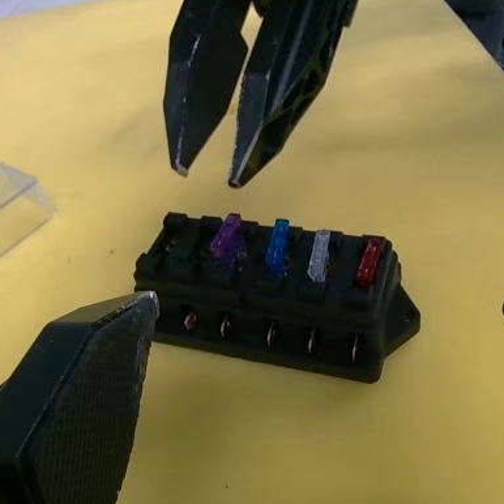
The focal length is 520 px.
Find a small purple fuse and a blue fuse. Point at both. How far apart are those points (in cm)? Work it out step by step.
Small purple fuse: pixel (229, 242), depth ~ 18.1 cm
Blue fuse: pixel (276, 255), depth ~ 17.2 cm
Difference in the image plane ~ 1.7 cm
Depth difference = 18.1 - 17.2 = 0.9 cm
Total distance = sqrt(difference in the image plane**2 + depth difference**2) = sqrt(1.7**2 + 0.9**2) = 1.9 cm
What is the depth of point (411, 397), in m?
0.17
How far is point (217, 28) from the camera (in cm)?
14.5
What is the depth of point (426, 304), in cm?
19.3
